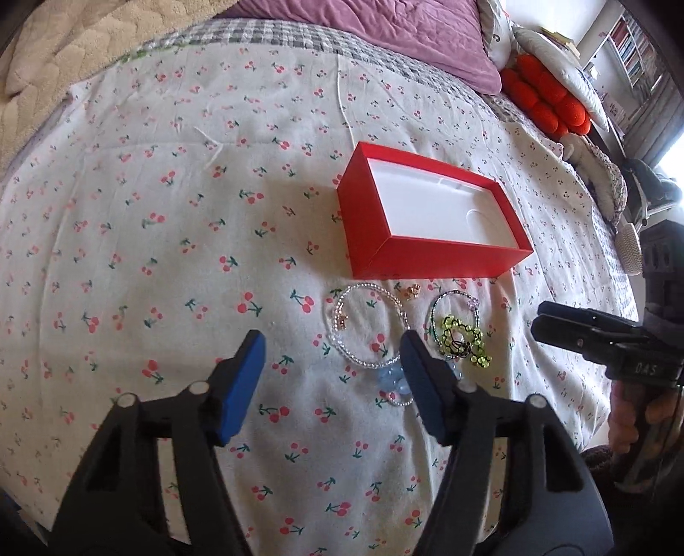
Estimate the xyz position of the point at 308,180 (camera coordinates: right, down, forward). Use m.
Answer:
(-0.020, -0.080, 0.226)

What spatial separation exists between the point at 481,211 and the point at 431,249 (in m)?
0.121

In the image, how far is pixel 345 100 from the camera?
296 millimetres

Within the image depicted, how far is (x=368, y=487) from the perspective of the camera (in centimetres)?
13.3

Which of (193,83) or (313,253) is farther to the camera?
(193,83)

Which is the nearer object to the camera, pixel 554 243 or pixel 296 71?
pixel 296 71

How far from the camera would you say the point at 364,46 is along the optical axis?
0.360 m

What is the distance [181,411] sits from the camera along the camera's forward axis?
0.060 metres

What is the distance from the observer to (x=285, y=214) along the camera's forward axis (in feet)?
0.652

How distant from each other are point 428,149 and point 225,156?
250 mm

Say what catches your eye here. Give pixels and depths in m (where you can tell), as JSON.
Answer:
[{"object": "red box", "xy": [432, 262], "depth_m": 0.191}, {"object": "clear bead bracelet", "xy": [361, 364]}, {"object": "dark bead bracelet", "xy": [452, 294]}]

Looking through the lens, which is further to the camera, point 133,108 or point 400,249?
point 133,108

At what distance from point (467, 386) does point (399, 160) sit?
19.2cm

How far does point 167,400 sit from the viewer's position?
65 millimetres

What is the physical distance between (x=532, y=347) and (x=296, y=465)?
10.79 inches

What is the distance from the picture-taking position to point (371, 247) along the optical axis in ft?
0.561

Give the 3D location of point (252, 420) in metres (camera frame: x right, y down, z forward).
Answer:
(-0.047, 0.091, 0.135)

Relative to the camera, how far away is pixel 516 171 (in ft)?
1.237
